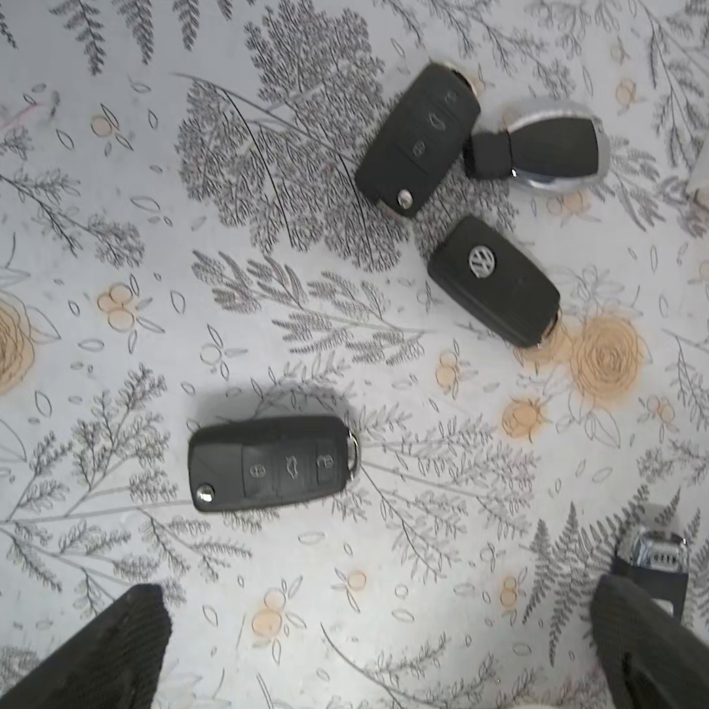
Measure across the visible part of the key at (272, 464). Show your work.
Physical size ~ 3.4 cm
Opposite edges: (268, 417), (277, 506)
Size in the image = sqrt((277 - 268)**2 + (506 - 417)**2) = 89 px
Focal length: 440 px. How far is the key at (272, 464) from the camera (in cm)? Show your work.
Distance = focal length * physical size / size in the image = 440 * 3.4 / 89 = 16.8 cm
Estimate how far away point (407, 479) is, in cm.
20.8
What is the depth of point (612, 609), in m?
0.087
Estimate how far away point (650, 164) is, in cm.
23.4
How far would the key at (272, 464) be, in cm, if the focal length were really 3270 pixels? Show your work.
Distance = focal length * physical size / size in the image = 3270 * 3.4 / 89 = 124.9 cm
